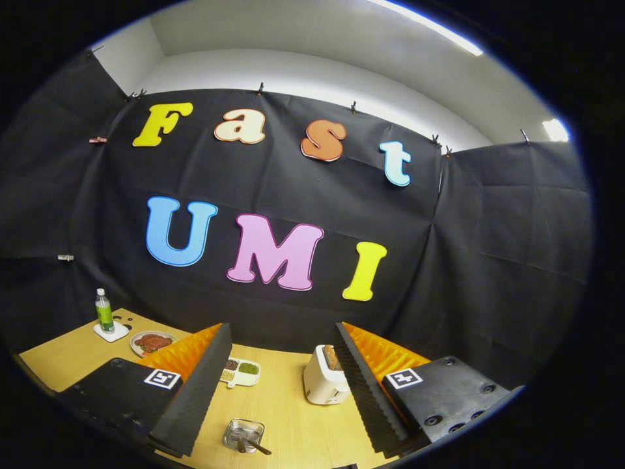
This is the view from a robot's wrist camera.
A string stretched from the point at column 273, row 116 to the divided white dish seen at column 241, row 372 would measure 47 inches.
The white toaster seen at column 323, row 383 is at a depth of 17 inches.
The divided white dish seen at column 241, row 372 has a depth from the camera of 22 inches.
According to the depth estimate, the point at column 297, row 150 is 34 inches from the camera.
